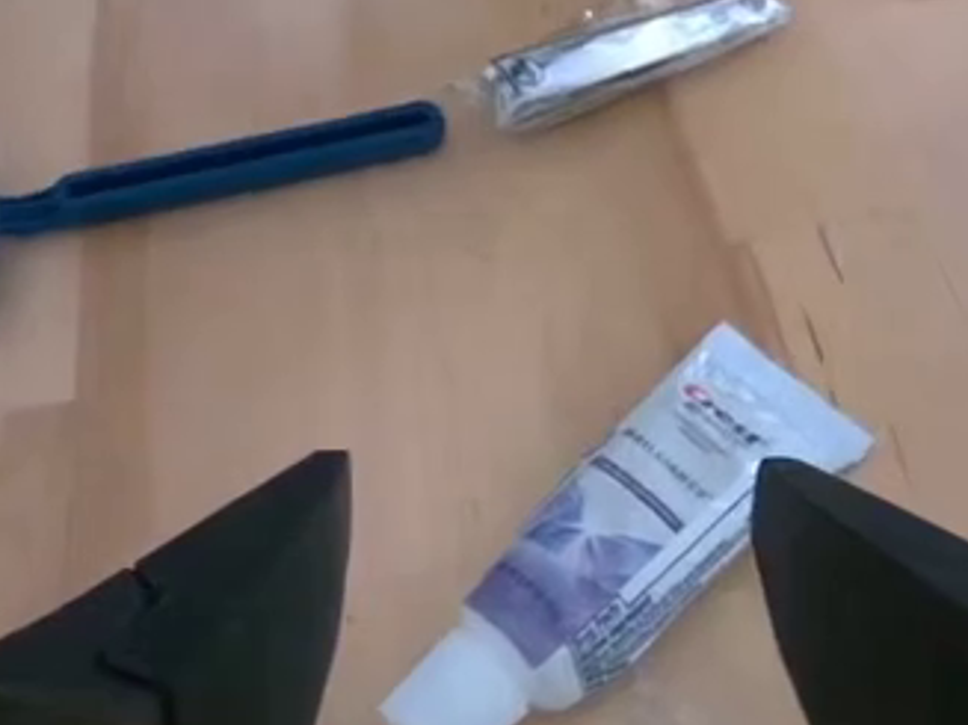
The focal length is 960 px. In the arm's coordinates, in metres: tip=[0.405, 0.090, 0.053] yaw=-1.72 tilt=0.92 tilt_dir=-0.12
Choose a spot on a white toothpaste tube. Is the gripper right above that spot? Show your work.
White toothpaste tube: pixel (623, 540)
Where the gripper would land: (560, 602)
Gap right in the image ≈ 0.010 m
Gap up in the image ≈ 0.012 m
Image right, in the arm's axes = (cos(yaw), sin(yaw)) = (cos(-1.72), sin(-1.72)) = (-0.149, -0.989)
Image up, in the arm's axes = (-sin(yaw), cos(yaw)) = (0.989, -0.149)
Move = gap right * image right + gap up * image up = 0.010 * (-0.149, -0.989) + 0.012 * (0.989, -0.149) = (0.010, -0.012) m
Target = tip + move = (0.405, 0.090) + (0.010, -0.012) = (0.415, 0.078) m
Distance to move = sqrt(0.010^2 + (-0.012)^2) = 0.016 m
Lined up (within 0.02 m)? 0.016 < 0.02, so yes
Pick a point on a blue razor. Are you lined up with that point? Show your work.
Blue razor: pixel (161, 173)
Where the gripper would land: (560, 602)
Gap right in the image ≈ -0.084 m
Gap up in the image ≈ 0.099 m
Image right, in the arm's axes = (cos(yaw), sin(yaw)) = (cos(-1.72), sin(-1.72)) = (-0.149, -0.989)
Image up, in the arm's axes = (-sin(yaw), cos(yaw)) = (0.989, -0.149)
Move = gap right * image right + gap up * image up = -0.084 * (-0.149, -0.989) + 0.099 * (0.989, -0.149) = (0.110, 0.068) m
Target = tip + move = (0.405, 0.090) + (0.110, 0.068) = (0.515, 0.158) m
Distance to move = sqrt(0.110^2 + 0.068^2) = 0.129 m
Lined up (within 0.02 m)? 0.129 >= 0.02, so no
